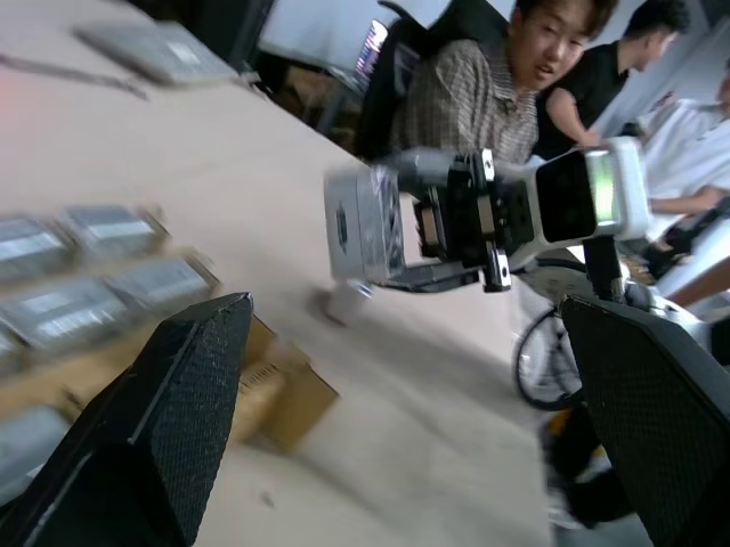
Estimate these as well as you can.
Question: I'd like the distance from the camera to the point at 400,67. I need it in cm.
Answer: 107.7

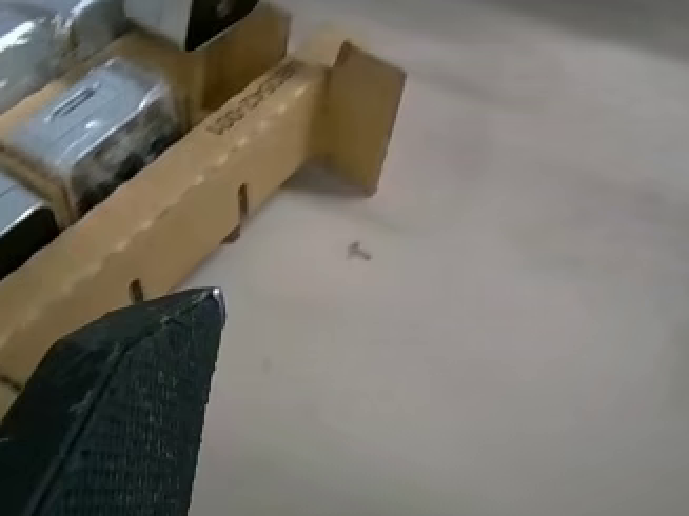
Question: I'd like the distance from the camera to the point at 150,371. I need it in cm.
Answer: 8.2

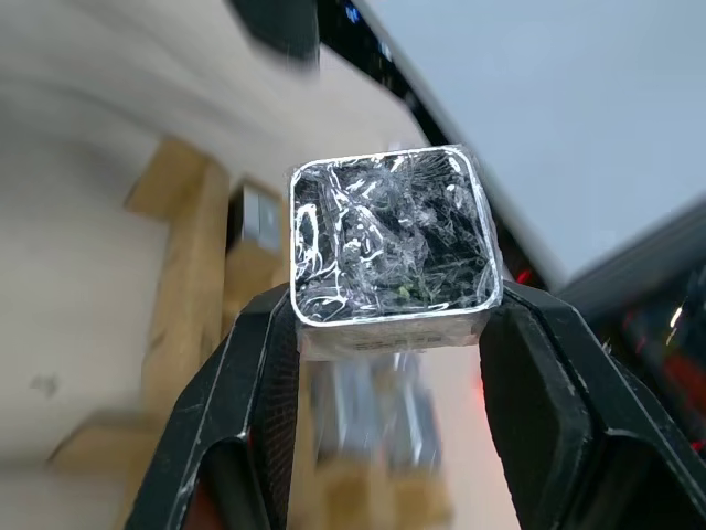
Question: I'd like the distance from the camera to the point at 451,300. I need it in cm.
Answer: 8.4

